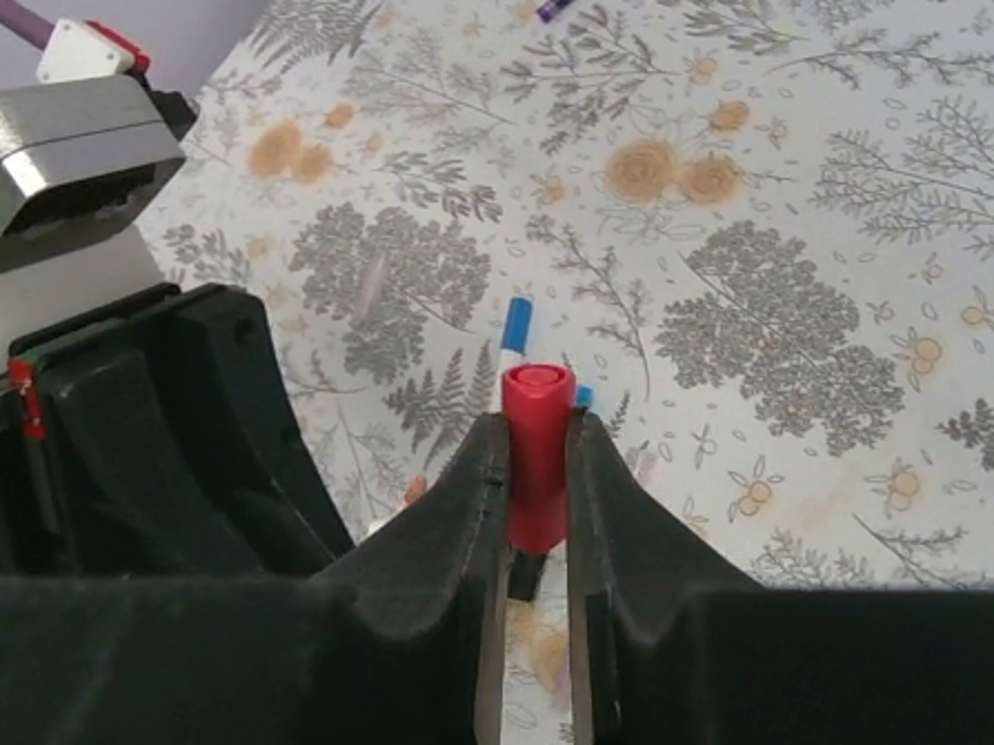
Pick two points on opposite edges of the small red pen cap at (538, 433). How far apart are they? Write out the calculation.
Physical size ~ 3.3 cm
Edges: (538, 365), (538, 552)
Apparent size = 552 - 365 = 187 px
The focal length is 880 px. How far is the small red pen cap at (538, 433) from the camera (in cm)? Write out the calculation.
Depth = focal length * physical size / apparent size = 880 * 3.3 / 187 = 15.5 cm
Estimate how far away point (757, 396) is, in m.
0.40
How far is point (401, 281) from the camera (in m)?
0.52
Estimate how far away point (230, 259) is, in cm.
58.9
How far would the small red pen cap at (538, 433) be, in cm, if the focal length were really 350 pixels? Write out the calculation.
Depth = focal length * physical size / apparent size = 350 * 3.3 / 187 = 6.2 cm
